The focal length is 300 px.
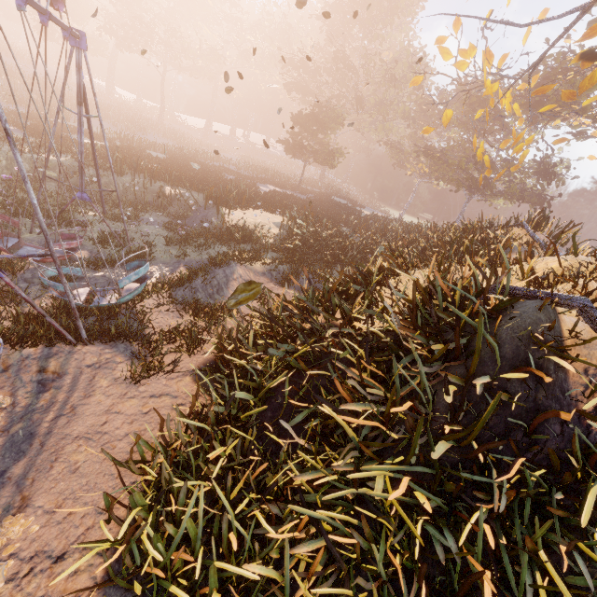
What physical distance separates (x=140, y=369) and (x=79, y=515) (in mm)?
2955

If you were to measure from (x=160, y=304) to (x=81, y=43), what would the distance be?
7.67 metres

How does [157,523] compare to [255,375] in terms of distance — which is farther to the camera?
[255,375]

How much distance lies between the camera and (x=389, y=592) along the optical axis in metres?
3.16

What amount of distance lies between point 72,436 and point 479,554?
5.87 meters

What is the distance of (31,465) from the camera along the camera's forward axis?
4434 millimetres

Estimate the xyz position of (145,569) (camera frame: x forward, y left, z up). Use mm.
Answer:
(3307, 1700, -3002)

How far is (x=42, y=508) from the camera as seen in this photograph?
3988 millimetres

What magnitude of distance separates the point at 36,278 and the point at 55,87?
5301 cm

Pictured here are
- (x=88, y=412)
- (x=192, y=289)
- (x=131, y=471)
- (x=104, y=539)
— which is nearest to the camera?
(x=104, y=539)

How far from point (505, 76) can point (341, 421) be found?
14592mm

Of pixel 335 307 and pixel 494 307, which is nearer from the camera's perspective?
pixel 494 307

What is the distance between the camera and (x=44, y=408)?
5.38m

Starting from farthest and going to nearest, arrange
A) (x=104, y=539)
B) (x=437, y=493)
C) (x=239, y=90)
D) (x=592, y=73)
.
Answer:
(x=239, y=90), (x=592, y=73), (x=104, y=539), (x=437, y=493)

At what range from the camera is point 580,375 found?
11.0 feet

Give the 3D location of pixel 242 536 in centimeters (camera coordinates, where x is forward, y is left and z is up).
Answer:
(404, 75, -323)

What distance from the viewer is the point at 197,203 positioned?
17.4m

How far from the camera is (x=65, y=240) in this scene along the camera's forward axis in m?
10.6

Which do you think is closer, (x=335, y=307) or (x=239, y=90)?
(x=335, y=307)

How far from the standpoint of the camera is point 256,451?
215 inches

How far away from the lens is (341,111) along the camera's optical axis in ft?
99.2

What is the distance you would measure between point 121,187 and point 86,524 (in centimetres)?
1709

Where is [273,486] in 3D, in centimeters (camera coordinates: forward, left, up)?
(418, 35, -263)
